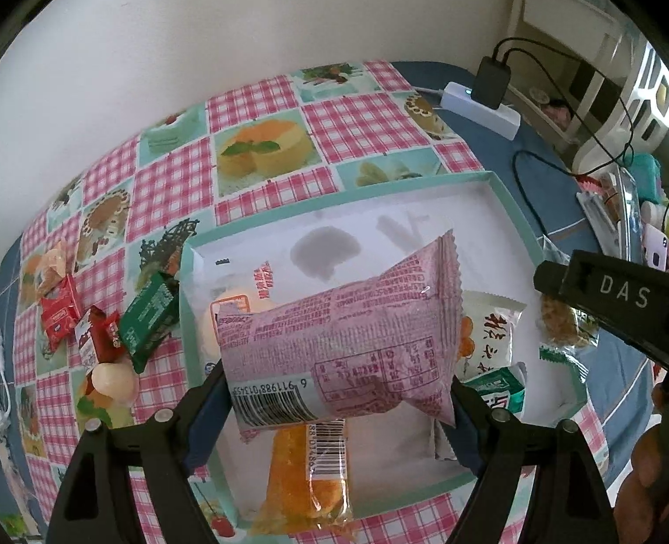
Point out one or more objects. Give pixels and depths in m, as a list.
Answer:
- mint-rimmed tray [424, 186]: 0.222 m
- green-white pack [500, 389]: 0.131 m
- pink snack bag [345, 338]: 0.076 m
- pale round sweet [114, 382]: 0.159 m

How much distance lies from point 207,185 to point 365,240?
0.18m

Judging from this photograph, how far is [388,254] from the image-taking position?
21.5 cm

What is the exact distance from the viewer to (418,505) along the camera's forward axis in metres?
0.13

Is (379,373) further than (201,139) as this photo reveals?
No

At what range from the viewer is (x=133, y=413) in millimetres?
170

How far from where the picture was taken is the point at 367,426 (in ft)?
0.54

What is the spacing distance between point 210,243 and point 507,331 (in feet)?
0.80

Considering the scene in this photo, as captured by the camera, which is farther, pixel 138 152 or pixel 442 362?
pixel 138 152

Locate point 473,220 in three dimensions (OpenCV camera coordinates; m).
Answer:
(0.128, -0.049, 0.224)

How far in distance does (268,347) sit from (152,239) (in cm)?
24.0

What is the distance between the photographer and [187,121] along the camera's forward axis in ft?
0.98

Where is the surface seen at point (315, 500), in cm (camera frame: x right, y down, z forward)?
(-0.9, 11.6, 10.1)

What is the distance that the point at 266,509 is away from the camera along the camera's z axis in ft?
0.33

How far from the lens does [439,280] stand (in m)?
0.07

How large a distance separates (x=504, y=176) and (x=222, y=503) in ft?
1.32

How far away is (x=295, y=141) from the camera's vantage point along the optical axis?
0.28 m

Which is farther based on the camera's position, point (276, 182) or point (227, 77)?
point (227, 77)
